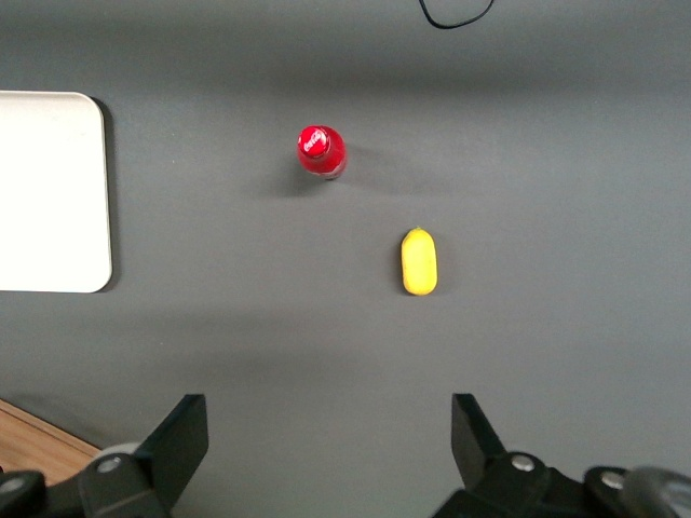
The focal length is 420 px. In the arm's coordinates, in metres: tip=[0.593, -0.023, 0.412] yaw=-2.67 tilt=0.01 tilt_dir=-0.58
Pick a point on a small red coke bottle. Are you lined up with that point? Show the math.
Small red coke bottle: pixel (322, 155)
Spot straight below the gripper: (346, 262)
Gap right in the image ≈ -0.015 m
Gap up in the image ≈ 0.121 m
Image right, in the arm's axes = (cos(yaw), sin(yaw)) = (cos(-2.67), sin(-2.67)) = (-0.891, -0.454)
Image up, in the arm's axes = (-sin(yaw), cos(yaw)) = (0.454, -0.891)
Move = gap right × image right + gap up × image up = -0.015 × (-0.891, -0.454) + 0.121 × (0.454, -0.891) = (0.068, -0.101) m
New position = tip + move = (0.593, -0.023) + (0.068, -0.101) = (0.661, -0.124) m
Length of the move = √(0.068² + (-0.101)²) = 0.122 m
Lined up (within 0.02 m)? 0.122 ≥ 0.02, so no
